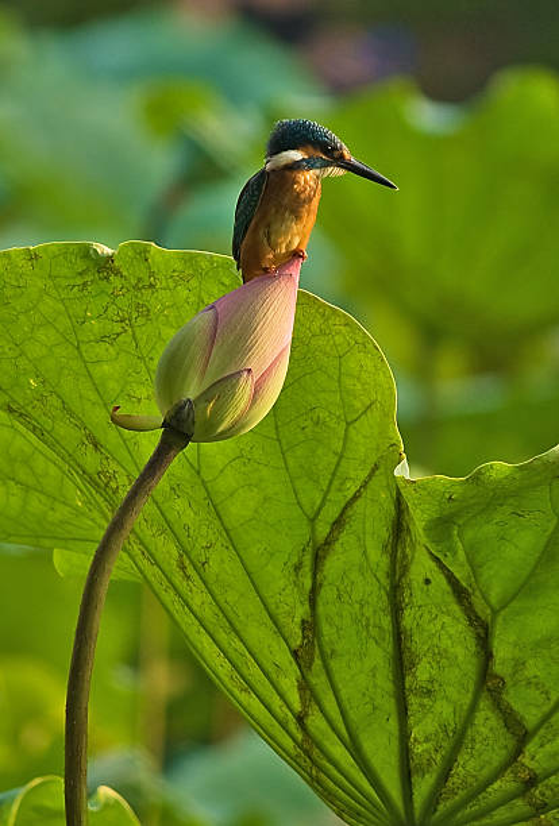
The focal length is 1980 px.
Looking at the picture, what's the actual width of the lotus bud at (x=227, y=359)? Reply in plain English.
Approximately 0.07 m.
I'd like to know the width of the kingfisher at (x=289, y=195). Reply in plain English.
My estimate is 0.05 m.
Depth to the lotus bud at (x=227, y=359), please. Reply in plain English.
Estimated at 1.23 m.
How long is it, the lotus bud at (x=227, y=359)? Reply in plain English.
Probably 0.14 m.
